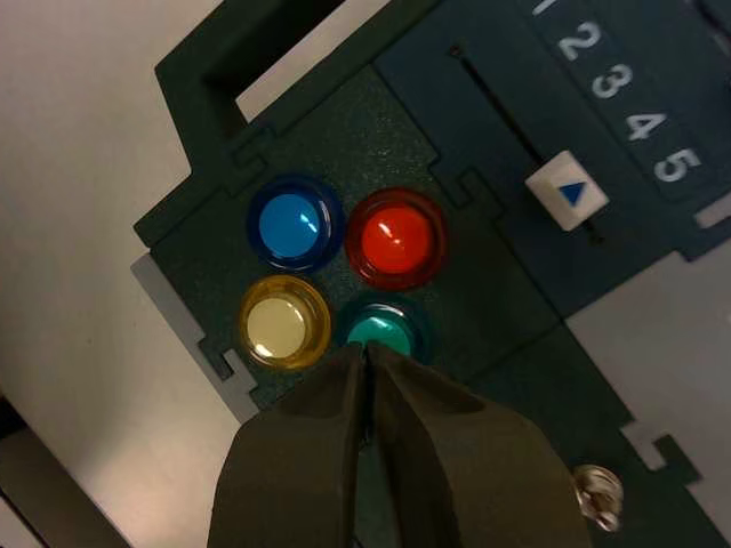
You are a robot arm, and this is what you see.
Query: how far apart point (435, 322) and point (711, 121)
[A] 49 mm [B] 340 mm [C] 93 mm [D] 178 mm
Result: C
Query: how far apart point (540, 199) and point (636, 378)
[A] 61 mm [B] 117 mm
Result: A
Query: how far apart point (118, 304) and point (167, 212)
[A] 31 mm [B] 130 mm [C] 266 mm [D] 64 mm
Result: B
